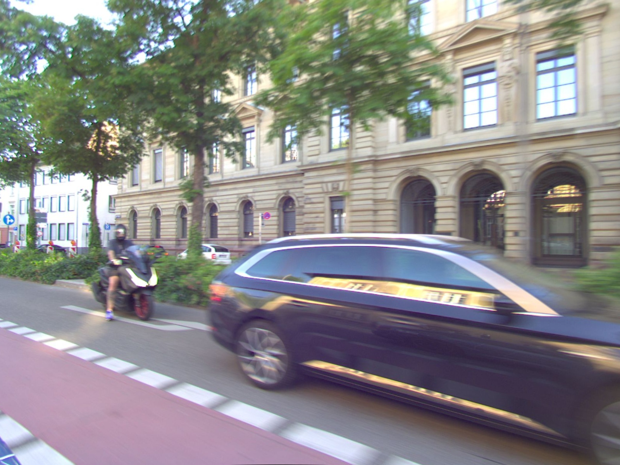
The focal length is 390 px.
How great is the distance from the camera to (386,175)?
771 inches

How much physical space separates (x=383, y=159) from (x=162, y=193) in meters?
19.4

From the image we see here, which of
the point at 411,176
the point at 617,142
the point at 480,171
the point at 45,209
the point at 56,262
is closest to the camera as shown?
the point at 56,262

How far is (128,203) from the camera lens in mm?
33665

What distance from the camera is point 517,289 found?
8.88 ft

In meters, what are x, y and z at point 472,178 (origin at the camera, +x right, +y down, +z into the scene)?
(8.29, -2.67, 20.43)

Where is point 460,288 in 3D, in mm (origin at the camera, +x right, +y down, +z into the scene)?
(1453, 532, 3878)

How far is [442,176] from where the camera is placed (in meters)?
18.1

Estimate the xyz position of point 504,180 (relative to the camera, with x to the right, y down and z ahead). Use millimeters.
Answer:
(9616, -2494, 19962)

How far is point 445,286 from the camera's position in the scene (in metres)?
3.82

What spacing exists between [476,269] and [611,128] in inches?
616

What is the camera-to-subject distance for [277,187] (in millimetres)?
24230

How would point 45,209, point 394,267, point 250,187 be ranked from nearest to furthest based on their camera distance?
point 394,267
point 250,187
point 45,209

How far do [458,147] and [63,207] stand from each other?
4589cm

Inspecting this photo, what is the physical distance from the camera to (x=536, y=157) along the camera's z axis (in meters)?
16.1

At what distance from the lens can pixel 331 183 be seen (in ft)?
68.9

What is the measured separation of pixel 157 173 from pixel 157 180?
0.61m

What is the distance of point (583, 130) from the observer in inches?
593

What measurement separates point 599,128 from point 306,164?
1362 centimetres

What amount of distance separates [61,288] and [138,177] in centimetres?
2427

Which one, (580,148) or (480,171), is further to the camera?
(480,171)

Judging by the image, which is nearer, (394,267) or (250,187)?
(394,267)

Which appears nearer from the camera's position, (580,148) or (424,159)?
(580,148)
